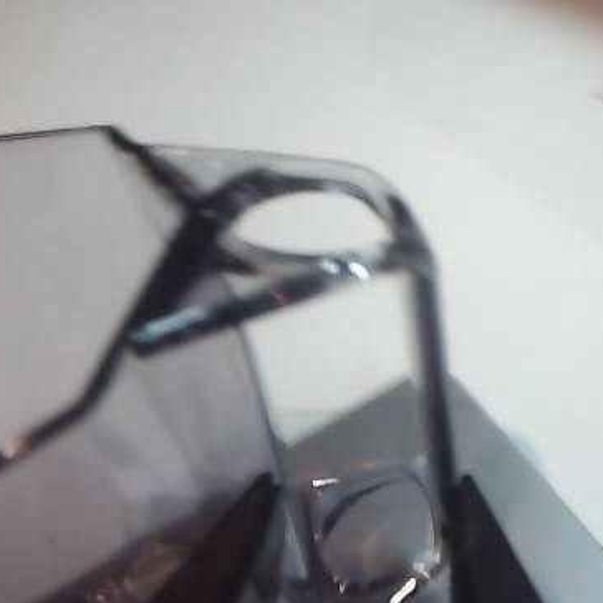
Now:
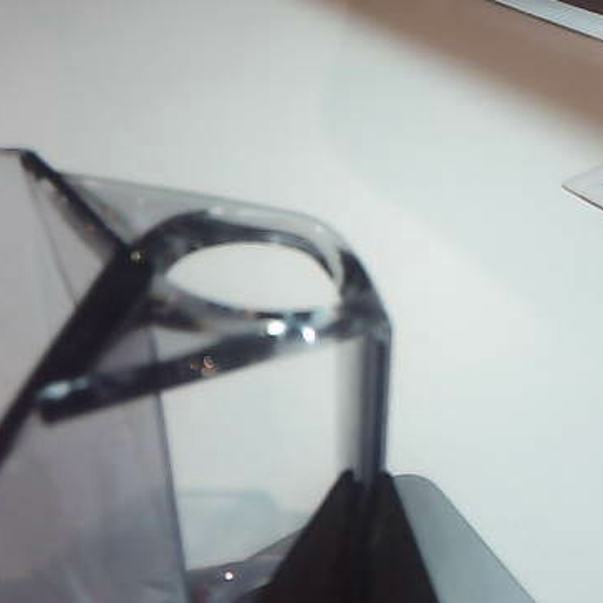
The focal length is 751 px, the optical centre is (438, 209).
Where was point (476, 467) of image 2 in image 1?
[501, 370]
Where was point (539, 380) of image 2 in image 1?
[564, 287]
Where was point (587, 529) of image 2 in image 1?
[600, 418]
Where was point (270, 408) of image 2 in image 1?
[320, 328]
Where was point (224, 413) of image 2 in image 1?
[280, 335]
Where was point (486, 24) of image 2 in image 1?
out of view
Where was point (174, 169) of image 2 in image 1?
[233, 119]
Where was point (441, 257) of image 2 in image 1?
[476, 179]
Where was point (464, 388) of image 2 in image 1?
[493, 300]
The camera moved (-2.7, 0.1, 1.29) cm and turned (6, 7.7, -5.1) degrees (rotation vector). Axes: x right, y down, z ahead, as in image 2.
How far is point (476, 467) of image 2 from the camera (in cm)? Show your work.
Same point in image 1: (501, 370)
Lens distortion: small
Corrected for the turn = (501, 370) rotated by (-6, -7.7, 5.1) degrees = (382, 455)
Disparity in x = 382 - 476 = -94 px
Pixels from centre = 382 - 438 = -56 px
Depth = (focal length × move right - pixels from centre × move ahead) / disparity = (751 × (-2.7) - (-56) × 1.29) / (-94) = (-2027.7 - (-72.24)) / (-94) = -1955.46 / (-94) = 20.8 cm
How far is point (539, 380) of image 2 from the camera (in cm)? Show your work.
Same point in image 1: (564, 287)
Lens distortion: small
Corrected for the turn = (564, 287) rotated by (-6, -7.7, 5.1) degrees = (452, 373)
Disparity in x = 452 - 539 = -87 px
Pixels from centre = 452 - 438 = 14 px
Depth = (focal length × move right - pixels from centre × move ahead) / disparity = (751 × (-2.7) - 14 × 1.29) / (-87) = (-2027.7 - 18.06) / (-87) = -2045.76 / (-87) = 23.5 cm
